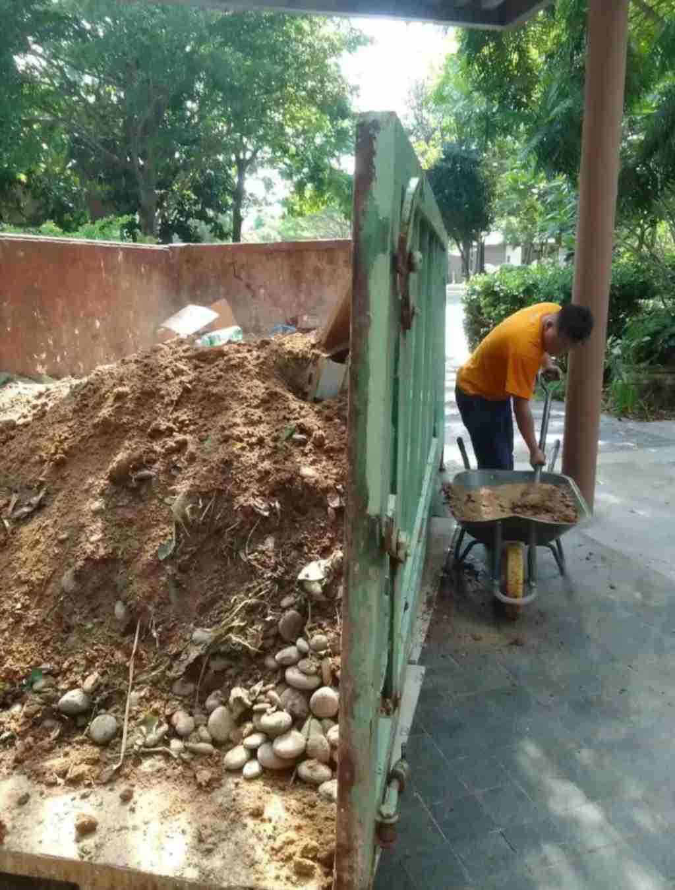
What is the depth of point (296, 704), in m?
1.734
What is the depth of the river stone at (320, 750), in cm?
163.4
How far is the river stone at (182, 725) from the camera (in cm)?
170.6
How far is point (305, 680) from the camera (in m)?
1.755
